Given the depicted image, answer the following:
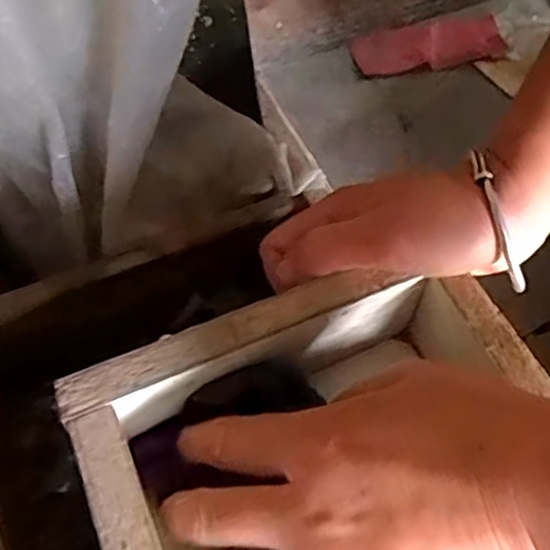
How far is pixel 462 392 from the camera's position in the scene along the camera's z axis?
229 millimetres

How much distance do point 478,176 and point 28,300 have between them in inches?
9.60

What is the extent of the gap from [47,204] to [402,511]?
247mm

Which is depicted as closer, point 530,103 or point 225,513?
point 225,513

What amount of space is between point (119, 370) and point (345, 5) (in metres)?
0.460

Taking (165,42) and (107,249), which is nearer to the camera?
(165,42)

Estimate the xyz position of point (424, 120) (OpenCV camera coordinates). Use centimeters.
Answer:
(13.8, -14.3, 59.7)

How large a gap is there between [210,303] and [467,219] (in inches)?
8.44

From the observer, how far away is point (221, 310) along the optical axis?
444 millimetres

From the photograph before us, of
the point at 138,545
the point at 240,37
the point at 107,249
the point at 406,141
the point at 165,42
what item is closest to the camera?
the point at 138,545

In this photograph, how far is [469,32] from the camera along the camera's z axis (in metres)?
0.642

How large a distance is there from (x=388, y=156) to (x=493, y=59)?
0.169 metres

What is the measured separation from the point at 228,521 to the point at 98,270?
184 millimetres

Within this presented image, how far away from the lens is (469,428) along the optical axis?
214 millimetres

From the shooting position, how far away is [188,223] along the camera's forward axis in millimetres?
393

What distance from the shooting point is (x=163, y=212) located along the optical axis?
389mm

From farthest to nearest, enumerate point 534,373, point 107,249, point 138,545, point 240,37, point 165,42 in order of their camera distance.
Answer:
point 240,37
point 107,249
point 165,42
point 534,373
point 138,545

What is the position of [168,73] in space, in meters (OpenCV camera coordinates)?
(-0.052, -0.099, 0.318)

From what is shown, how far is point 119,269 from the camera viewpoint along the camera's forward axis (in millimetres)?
376

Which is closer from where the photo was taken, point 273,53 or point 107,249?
point 107,249

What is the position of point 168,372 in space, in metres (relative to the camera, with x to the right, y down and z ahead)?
(-0.040, 0.035, 0.263)

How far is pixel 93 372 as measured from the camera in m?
0.262

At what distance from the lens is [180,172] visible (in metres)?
0.393
